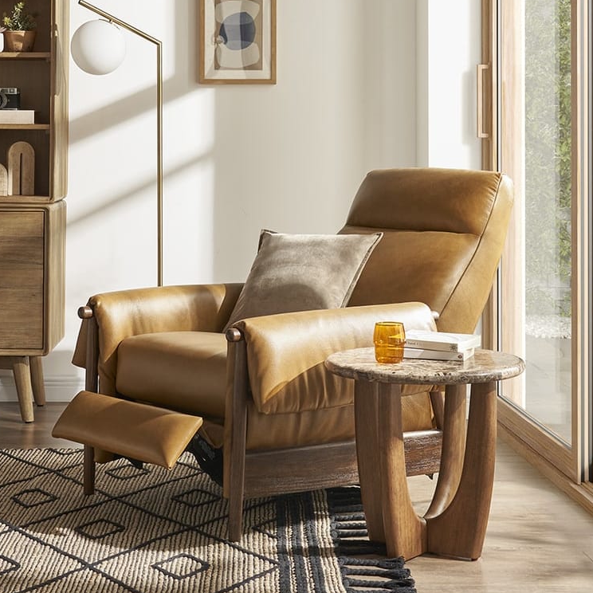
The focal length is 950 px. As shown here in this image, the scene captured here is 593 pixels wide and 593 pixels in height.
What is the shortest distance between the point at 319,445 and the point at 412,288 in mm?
578

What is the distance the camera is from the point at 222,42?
4128mm

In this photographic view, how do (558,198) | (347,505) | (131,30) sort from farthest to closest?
(131,30) → (558,198) → (347,505)

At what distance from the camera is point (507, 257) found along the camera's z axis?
3711mm

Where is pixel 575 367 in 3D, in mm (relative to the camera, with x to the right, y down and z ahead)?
(834, 213, 2871)

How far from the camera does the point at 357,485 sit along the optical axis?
2.80 metres

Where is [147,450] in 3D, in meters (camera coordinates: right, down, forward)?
(-0.37, 0.38, 2.35)

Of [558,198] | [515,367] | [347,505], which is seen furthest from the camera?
[558,198]

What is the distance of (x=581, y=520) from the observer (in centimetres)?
260

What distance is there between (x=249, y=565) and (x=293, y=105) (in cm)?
247

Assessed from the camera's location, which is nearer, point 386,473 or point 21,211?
point 386,473

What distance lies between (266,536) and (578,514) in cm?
89

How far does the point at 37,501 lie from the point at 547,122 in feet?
6.79

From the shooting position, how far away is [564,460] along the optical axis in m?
3.00

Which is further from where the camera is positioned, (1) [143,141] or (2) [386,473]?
(1) [143,141]

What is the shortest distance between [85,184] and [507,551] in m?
2.55

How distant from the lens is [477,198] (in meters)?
2.85

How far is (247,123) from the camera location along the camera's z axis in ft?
13.7

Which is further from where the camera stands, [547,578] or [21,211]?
[21,211]

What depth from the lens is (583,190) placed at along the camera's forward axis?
9.27ft

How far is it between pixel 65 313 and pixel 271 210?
1.02 metres

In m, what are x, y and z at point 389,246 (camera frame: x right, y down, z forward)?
(0.29, -0.15, 2.95)

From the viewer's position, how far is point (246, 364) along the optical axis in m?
2.32
